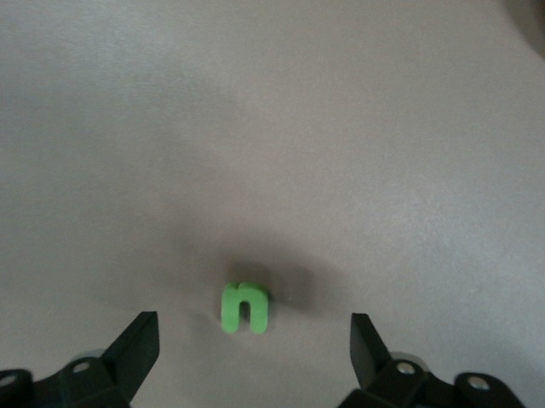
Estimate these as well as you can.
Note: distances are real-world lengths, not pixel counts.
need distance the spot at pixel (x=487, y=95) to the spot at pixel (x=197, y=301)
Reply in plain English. Looks like 17.8 cm.
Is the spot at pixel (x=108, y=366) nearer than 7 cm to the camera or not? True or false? false
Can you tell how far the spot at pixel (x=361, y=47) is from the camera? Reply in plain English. Looks like 15.6 cm.
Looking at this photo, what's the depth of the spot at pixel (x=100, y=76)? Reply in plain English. Depth: 15.6 cm.
